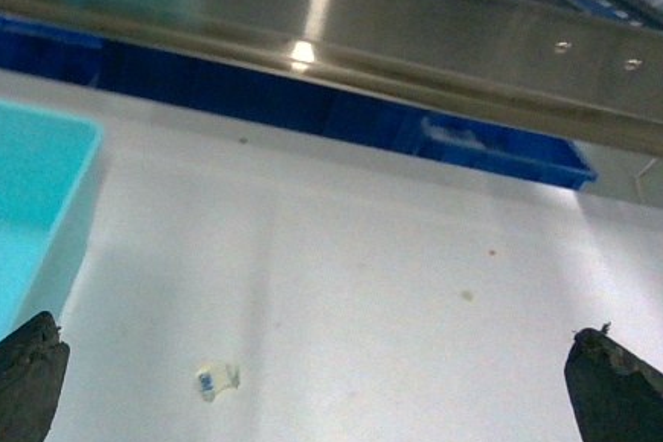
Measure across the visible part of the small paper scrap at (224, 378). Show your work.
Physical size ≈ 2.6 cm
Opposite edges: (198, 385), (240, 374)
Apparent size = √((240 − 198)² + (385 − 374)²) = 43 px
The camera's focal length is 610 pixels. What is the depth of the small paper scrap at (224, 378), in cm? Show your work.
Depth = focal length × physical size ÷ apparent size = 610 × 2.6 ÷ 43 = 36.9 cm
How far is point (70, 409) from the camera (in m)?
0.34
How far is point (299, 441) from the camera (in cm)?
34.7
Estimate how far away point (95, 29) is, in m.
0.48
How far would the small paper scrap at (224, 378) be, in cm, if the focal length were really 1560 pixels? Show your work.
Depth = focal length × physical size ÷ apparent size = 1560 × 2.6 ÷ 43 = 94.3 cm
